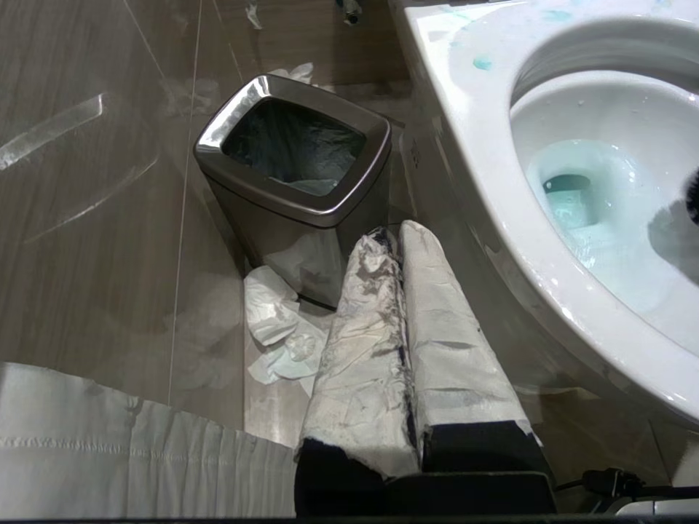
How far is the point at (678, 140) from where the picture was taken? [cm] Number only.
55.6
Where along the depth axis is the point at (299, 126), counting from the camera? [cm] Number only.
68.6
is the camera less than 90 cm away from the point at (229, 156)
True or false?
true
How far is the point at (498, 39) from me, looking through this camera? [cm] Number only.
49.7
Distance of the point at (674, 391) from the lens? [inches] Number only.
13.0
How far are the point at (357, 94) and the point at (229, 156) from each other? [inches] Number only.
21.2
